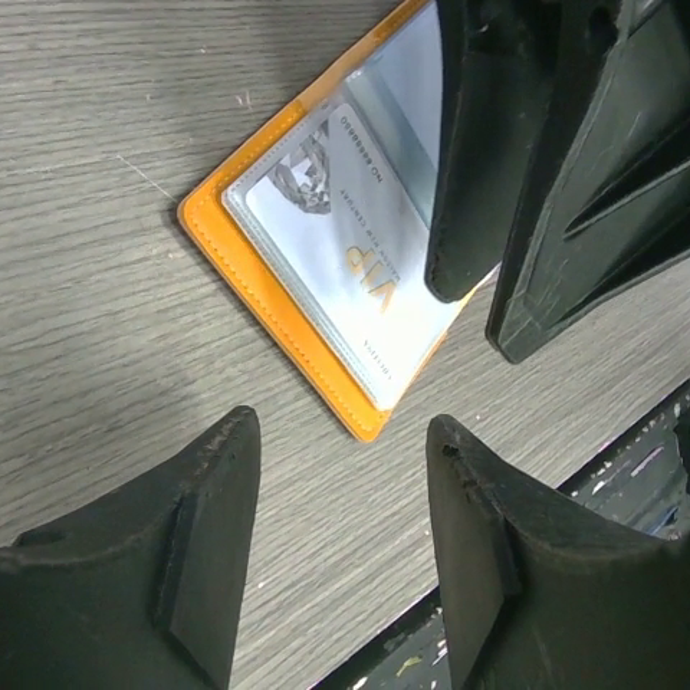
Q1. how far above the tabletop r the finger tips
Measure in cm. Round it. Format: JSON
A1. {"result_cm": 5}

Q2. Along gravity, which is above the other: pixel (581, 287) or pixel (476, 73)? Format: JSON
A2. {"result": "pixel (581, 287)"}

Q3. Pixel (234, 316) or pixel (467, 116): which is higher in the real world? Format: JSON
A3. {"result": "pixel (467, 116)"}

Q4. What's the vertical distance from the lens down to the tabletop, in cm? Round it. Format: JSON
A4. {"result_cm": 17}

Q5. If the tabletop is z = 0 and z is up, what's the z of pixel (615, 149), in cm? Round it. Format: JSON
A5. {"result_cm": 9}

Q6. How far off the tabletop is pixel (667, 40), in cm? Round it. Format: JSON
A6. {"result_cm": 11}

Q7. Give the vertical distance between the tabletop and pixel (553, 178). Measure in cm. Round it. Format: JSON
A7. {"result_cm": 9}

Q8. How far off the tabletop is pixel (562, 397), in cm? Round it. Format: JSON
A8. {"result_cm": 0}

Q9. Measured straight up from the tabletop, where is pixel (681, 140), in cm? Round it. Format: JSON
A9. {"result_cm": 10}

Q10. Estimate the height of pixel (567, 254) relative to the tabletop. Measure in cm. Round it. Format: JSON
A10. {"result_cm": 8}

